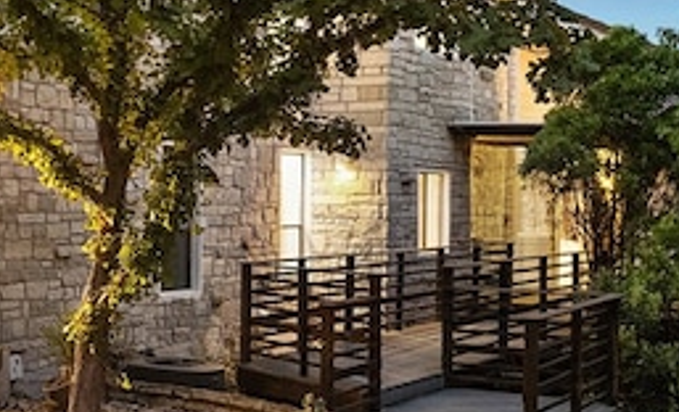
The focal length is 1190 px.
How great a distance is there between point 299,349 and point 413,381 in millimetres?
1170

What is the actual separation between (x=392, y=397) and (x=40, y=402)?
3169 mm

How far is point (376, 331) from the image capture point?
34.1 feet

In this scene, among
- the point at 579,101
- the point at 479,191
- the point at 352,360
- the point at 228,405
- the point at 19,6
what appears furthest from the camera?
the point at 479,191

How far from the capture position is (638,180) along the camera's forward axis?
14379 mm

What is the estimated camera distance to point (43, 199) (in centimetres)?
1135

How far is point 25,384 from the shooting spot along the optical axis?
1073 centimetres

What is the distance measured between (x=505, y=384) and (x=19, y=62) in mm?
6043

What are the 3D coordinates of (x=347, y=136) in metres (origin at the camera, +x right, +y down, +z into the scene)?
(0.05, -0.51, 8.79)

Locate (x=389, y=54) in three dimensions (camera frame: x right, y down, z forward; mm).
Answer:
(648, -2049, 16506)

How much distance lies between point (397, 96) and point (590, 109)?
343 centimetres

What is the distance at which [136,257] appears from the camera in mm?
7559

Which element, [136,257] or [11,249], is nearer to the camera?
[136,257]

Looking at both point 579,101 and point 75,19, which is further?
point 579,101

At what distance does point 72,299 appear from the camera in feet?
38.6

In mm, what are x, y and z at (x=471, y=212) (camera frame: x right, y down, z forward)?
(2144, 123, 20233)

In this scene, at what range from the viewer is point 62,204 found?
11646mm

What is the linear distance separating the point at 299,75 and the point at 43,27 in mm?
1648

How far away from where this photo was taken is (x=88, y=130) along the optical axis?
1211 cm

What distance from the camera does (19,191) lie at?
1104cm

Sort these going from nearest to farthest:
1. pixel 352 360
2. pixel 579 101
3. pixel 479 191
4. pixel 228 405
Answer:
pixel 228 405, pixel 352 360, pixel 579 101, pixel 479 191

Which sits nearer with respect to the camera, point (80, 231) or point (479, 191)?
point (80, 231)

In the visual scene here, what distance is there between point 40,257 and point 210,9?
182 inches
